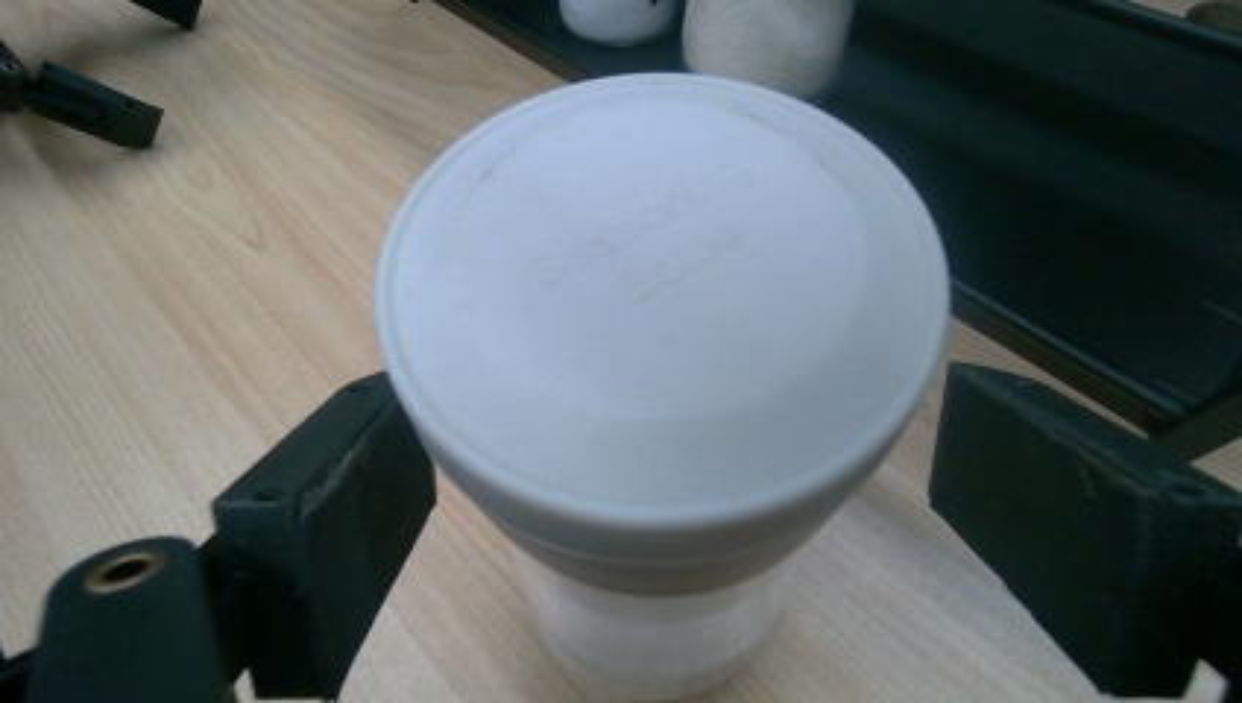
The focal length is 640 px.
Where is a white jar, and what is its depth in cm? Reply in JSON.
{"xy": [768, 42], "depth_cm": 23.1}
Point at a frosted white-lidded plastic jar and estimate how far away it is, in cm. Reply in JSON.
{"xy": [660, 288], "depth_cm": 9.0}
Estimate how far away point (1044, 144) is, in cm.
25.0
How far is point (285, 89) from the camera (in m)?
0.304
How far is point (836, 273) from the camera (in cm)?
9.0
